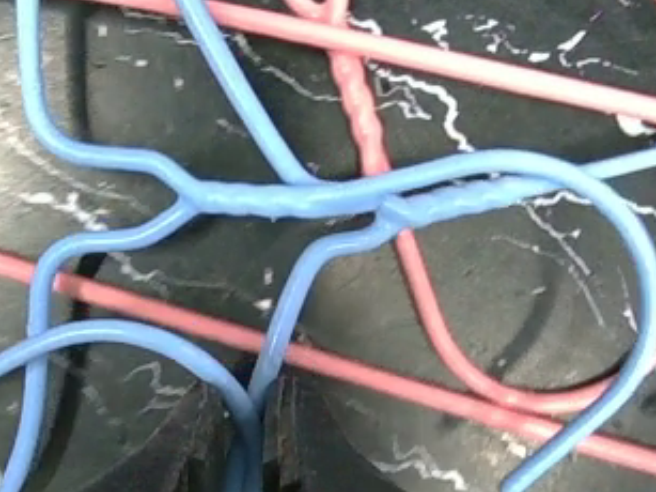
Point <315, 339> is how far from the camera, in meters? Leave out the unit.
0.164

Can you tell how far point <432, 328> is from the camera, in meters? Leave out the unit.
0.164

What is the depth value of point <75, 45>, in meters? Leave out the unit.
0.156

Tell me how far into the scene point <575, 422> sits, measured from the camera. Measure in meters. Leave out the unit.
0.165

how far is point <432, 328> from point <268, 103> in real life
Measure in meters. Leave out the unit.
0.053

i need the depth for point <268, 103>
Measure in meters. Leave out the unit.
0.160

